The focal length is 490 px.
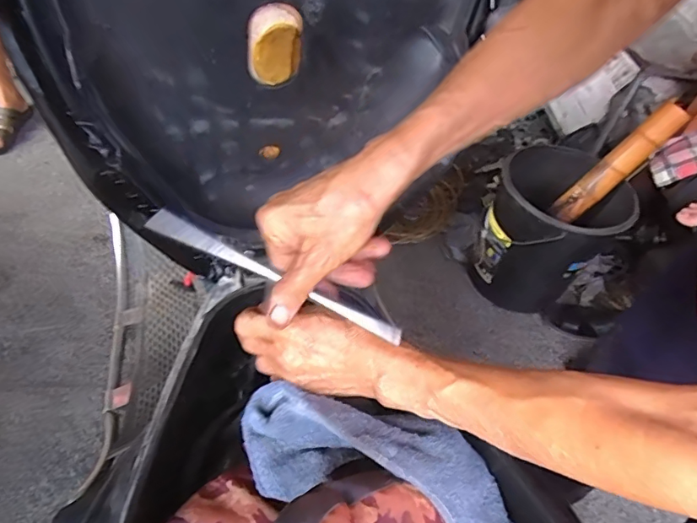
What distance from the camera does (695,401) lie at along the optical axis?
0.255 m

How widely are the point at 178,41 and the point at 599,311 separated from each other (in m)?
1.311

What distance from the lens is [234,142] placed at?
1.492 feet

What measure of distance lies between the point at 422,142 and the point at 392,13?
0.428 feet

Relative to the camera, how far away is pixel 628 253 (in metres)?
1.474

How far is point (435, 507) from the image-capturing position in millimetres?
335

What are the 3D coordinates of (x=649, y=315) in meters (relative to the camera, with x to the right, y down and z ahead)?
(0.316, 0.057, 0.540)

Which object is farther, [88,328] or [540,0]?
[88,328]

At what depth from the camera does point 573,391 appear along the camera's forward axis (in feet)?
0.926

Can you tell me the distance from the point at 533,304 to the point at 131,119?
1232 mm

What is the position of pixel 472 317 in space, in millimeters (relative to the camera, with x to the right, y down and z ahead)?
(329, 152, 1339)

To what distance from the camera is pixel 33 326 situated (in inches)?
45.24

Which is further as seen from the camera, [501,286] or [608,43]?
[501,286]

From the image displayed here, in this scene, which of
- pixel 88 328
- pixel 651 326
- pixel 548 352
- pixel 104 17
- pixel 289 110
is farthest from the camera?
pixel 548 352

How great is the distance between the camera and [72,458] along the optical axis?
0.958 m

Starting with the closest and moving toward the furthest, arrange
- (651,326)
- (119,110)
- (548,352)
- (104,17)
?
1. (104,17)
2. (119,110)
3. (651,326)
4. (548,352)

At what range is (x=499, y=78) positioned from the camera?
32.3cm

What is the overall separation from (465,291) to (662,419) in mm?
1142

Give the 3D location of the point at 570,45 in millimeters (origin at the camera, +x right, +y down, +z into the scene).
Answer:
(139, -136, 326)

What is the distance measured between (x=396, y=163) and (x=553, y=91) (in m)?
0.123

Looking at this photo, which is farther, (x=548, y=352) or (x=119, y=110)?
(x=548, y=352)

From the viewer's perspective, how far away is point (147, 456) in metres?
0.365

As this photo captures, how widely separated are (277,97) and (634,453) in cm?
35.2
